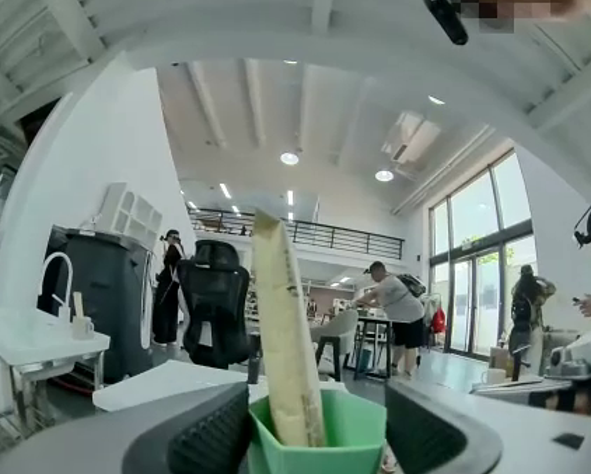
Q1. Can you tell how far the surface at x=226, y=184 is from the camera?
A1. About 7058 millimeters.

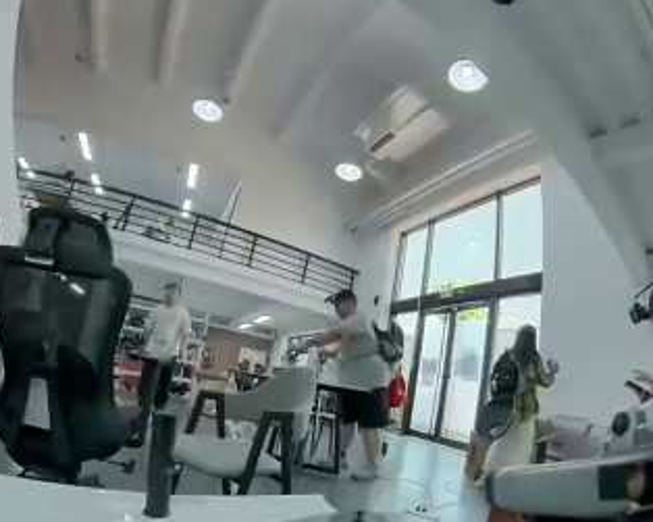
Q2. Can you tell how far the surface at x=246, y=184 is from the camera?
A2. About 6337 millimeters.

